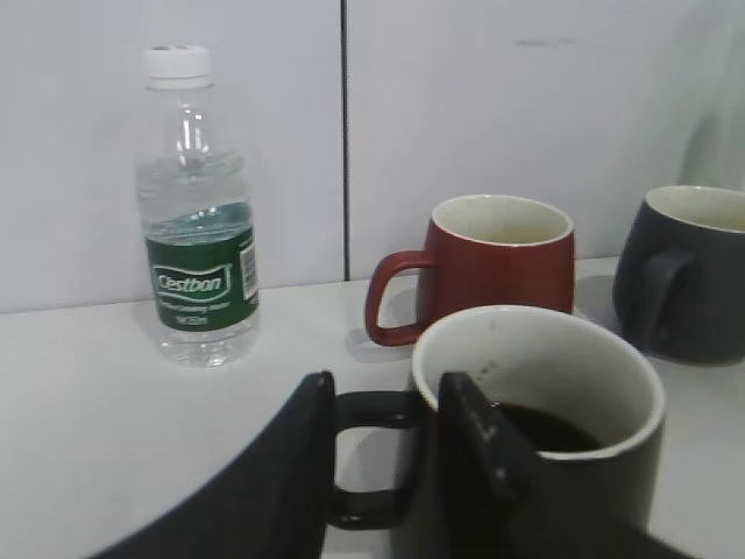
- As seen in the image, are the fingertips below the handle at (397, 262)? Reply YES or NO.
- YES
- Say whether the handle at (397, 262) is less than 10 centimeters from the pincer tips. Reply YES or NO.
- NO
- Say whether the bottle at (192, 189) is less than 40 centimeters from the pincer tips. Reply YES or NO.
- YES
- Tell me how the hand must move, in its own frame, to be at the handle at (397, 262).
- right 0.9 centimeters, then down 3.8 centimeters, then forward 19.2 centimeters
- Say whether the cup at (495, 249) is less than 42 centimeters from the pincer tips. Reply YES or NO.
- YES
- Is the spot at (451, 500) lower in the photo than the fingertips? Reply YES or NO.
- YES
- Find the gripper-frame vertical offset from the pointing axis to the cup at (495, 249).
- down 2.3 centimeters
